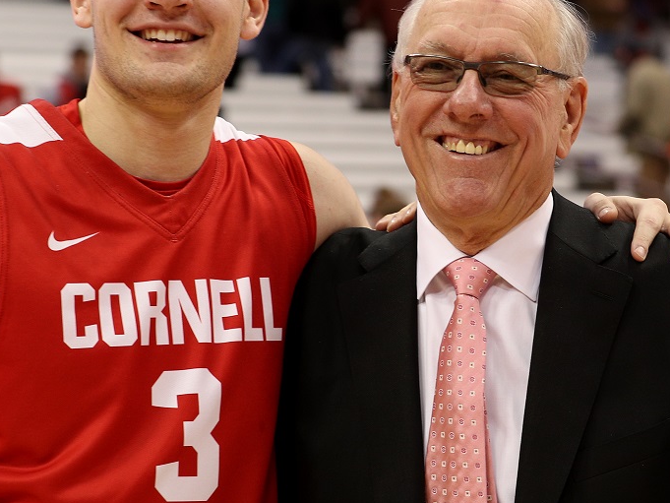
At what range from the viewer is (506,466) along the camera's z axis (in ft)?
8.27

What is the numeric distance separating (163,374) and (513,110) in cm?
74

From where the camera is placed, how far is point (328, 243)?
282cm

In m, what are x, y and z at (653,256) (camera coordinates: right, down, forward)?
(0.57, 0.01, 2.66)

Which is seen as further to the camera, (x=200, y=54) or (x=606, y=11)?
(x=606, y=11)

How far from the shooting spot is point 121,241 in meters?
2.60

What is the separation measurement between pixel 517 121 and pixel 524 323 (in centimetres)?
35

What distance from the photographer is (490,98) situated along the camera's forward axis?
2.59m

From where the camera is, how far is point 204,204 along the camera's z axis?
8.87 feet

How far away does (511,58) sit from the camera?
259 cm

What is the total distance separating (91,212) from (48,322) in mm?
207

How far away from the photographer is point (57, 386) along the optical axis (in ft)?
8.30

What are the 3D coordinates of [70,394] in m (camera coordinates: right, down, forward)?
(-0.43, 0.24, 2.53)

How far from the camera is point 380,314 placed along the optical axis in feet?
8.74

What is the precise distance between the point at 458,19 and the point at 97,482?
3.25ft

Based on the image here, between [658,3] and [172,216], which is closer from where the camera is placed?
[172,216]

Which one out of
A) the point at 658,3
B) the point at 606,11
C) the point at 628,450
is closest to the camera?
the point at 628,450

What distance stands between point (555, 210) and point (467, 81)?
1.03ft

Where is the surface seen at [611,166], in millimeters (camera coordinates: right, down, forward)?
(2839, -874, 15378)

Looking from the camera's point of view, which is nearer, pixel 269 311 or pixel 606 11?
pixel 269 311

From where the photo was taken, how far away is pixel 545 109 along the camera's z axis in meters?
2.64

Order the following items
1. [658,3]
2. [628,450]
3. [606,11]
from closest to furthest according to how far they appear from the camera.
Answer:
[628,450], [606,11], [658,3]

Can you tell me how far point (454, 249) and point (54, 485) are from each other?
0.79 m
